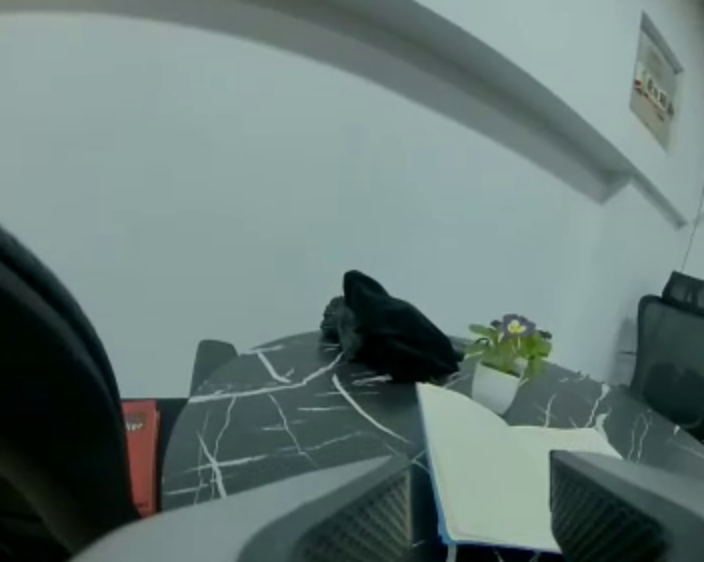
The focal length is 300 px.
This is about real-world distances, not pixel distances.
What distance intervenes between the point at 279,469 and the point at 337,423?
93 millimetres

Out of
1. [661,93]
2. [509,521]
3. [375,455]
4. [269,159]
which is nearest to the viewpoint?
[509,521]

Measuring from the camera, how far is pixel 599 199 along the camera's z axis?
0.933m

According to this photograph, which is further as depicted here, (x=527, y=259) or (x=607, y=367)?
(x=607, y=367)

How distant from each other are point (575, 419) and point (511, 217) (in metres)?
0.697

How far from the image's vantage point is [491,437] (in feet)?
0.838

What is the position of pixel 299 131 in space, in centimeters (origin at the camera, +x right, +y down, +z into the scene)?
(-13.7, -34.5, 71.2)

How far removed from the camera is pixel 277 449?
0.268 metres

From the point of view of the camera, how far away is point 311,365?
45.5 centimetres

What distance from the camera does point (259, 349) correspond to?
48.3 cm

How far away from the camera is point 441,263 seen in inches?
33.47

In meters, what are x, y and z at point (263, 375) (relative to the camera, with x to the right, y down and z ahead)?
(-0.121, 0.119, 0.405)

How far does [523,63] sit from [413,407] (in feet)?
2.795

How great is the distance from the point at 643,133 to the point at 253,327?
147.3cm

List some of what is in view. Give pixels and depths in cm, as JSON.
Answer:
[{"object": "notebook", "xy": [507, 463], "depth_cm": 21.9}]

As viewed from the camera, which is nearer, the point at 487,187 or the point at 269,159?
the point at 269,159

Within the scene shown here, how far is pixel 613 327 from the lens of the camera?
966 mm

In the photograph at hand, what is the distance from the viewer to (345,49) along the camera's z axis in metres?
0.686
